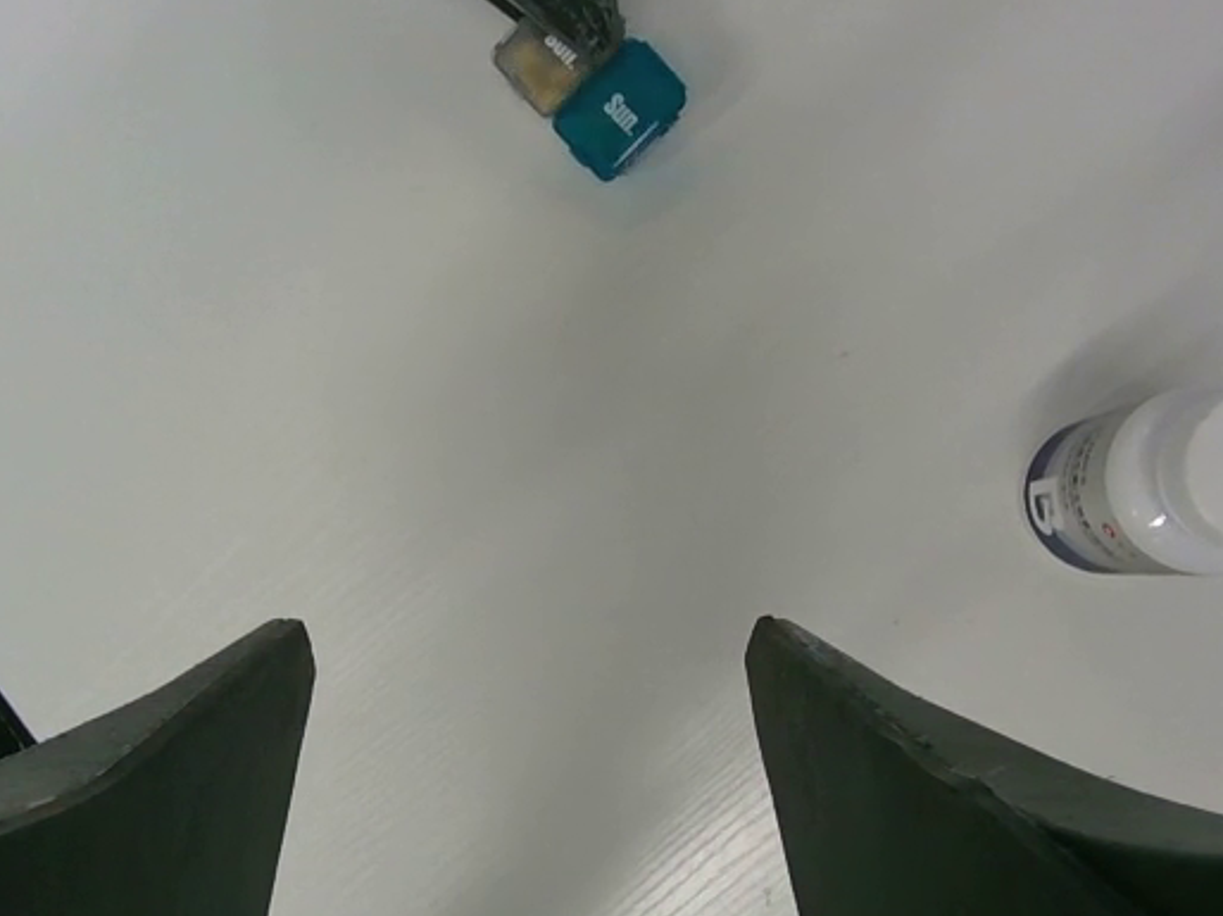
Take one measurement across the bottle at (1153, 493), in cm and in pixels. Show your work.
Real size ≈ 4.7 cm
Endpoints: (1153, 396), (1153, 574)
Size in pixels = 574 - 396 = 178 px
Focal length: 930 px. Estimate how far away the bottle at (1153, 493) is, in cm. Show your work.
Distance from the camera = focal length * real size / size in pixels = 930 * 4.7 / 178 = 24.6 cm
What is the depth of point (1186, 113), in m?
0.304
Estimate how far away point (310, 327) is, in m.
0.341
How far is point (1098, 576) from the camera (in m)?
0.301
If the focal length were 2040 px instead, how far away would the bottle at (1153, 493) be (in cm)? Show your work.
Distance from the camera = focal length * real size / size in pixels = 2040 * 4.7 / 178 = 53.9 cm
